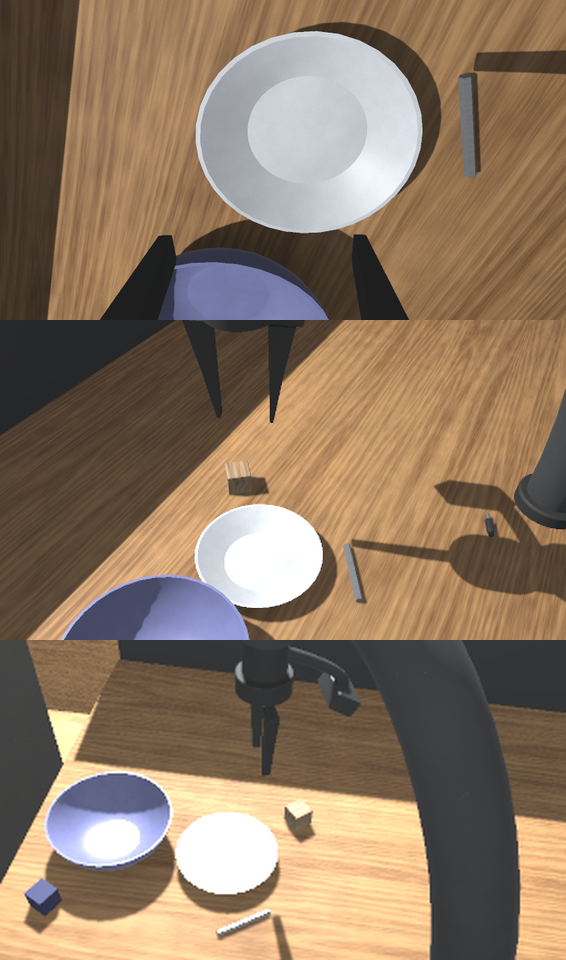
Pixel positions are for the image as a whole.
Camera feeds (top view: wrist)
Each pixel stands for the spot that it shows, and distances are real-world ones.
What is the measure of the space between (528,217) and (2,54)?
0.406m

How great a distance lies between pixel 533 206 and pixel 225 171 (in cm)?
24.5

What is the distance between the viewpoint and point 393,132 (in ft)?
0.953

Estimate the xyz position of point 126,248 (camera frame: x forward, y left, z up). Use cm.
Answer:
(36.3, 13.4, -7.6)

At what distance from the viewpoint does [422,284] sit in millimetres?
381

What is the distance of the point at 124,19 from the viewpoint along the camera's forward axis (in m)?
0.267

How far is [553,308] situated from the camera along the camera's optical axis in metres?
0.396

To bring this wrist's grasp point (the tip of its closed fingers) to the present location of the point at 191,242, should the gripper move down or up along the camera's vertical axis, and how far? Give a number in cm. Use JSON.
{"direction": "down", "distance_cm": 4.5}

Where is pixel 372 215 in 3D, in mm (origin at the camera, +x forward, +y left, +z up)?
(343, -73, -45)

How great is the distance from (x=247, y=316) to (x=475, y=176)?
0.237 metres

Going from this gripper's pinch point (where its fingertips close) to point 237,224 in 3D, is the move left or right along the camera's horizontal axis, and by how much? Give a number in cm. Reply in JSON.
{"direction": "left", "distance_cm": 3.2}

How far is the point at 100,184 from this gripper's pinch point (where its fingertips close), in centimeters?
24.7

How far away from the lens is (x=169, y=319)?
38.8 centimetres

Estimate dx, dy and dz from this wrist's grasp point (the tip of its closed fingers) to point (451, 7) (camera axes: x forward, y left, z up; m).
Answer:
(0.137, -0.110, 0.120)

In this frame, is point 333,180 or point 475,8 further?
point 333,180

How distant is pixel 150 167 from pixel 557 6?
0.965 ft

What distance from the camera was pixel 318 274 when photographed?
0.377 m

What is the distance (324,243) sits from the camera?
14.12 inches

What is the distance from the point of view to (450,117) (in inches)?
11.78

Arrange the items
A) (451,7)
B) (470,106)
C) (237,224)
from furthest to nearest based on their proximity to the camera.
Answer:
(237,224)
(470,106)
(451,7)

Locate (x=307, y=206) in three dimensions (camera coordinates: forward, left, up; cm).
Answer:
(32.4, -1.8, -3.5)

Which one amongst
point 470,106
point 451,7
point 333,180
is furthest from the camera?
point 333,180

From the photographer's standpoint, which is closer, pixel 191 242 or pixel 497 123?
pixel 497 123

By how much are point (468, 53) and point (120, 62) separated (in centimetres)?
23.0

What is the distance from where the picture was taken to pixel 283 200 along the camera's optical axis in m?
0.322

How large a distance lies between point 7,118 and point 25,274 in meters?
0.158
